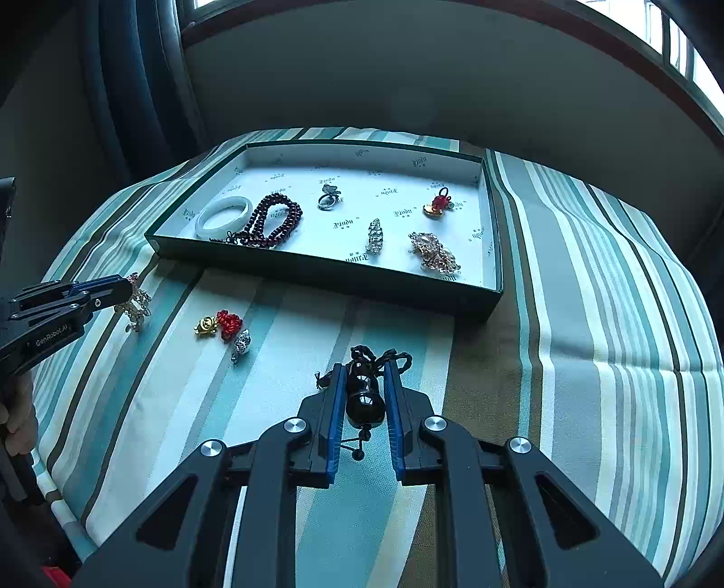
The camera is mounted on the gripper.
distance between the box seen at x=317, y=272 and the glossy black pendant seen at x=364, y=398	11 cm
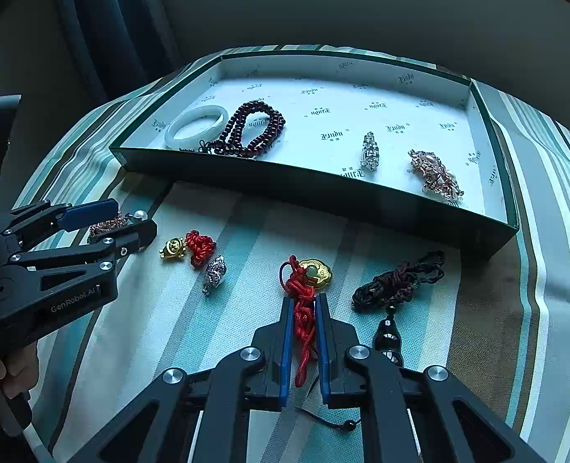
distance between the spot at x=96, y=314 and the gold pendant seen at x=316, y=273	16 cm
